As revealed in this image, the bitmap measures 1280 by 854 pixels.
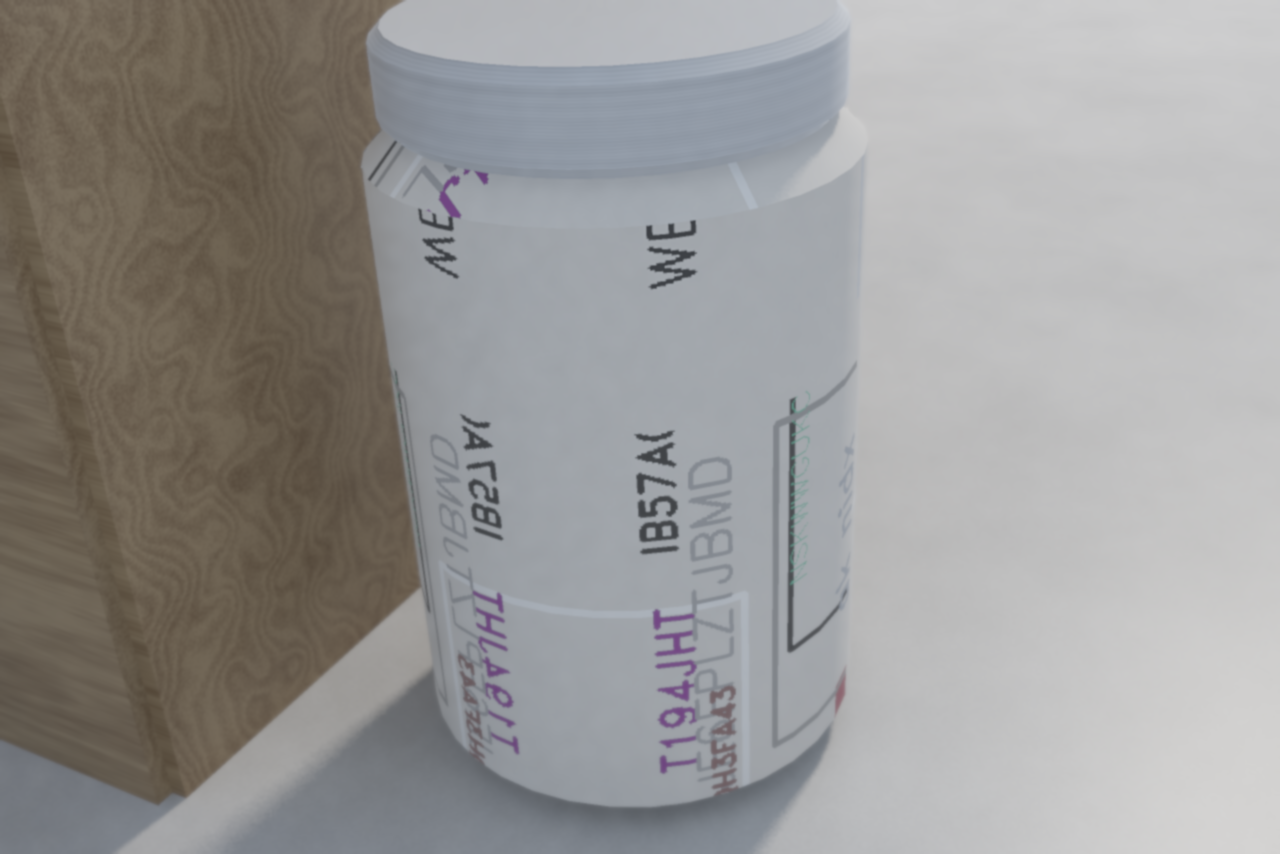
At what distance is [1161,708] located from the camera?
258 mm

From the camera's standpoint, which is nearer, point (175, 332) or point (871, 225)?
point (175, 332)

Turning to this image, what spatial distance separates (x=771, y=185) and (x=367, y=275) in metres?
0.101

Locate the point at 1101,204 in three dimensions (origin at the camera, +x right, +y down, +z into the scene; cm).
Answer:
(16.0, -7.7, 48.8)

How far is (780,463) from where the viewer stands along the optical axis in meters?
0.210

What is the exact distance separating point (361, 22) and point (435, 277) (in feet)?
0.247

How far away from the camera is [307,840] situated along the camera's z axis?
0.238 m

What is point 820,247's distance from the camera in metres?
0.200

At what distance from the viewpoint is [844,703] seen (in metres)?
0.263

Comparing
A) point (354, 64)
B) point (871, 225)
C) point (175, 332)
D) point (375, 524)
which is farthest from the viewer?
point (871, 225)

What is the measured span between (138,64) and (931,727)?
174 millimetres

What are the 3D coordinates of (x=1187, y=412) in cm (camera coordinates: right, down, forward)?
(13.9, -0.4, 35.5)

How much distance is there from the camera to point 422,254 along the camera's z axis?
0.649 ft

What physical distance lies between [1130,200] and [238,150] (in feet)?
1.163

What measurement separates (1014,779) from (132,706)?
0.496 feet

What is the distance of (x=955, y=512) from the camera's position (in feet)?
1.046

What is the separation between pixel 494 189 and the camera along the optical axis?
0.189m

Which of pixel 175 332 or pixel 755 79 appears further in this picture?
pixel 175 332

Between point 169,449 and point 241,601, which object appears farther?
point 241,601

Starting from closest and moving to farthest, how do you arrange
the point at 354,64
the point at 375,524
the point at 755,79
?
1. the point at 755,79
2. the point at 354,64
3. the point at 375,524

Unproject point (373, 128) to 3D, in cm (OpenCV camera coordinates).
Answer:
(-4.9, -5.5, 25.8)

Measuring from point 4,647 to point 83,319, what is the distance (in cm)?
7.4

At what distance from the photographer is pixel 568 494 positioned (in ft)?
0.672
